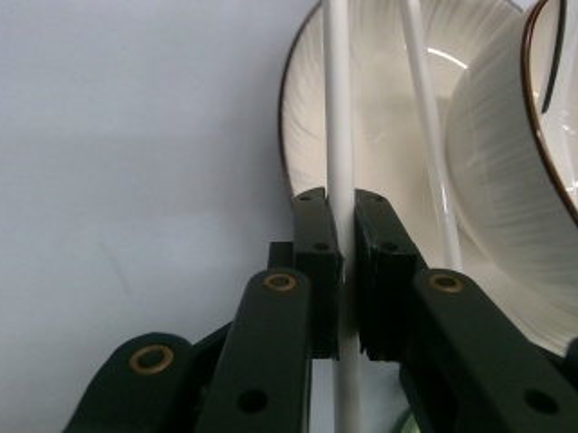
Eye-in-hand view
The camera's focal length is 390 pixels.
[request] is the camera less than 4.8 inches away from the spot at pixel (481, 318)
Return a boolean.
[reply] True
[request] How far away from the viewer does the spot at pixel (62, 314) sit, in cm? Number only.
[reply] 12.2
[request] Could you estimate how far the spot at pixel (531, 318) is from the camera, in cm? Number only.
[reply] 16.8
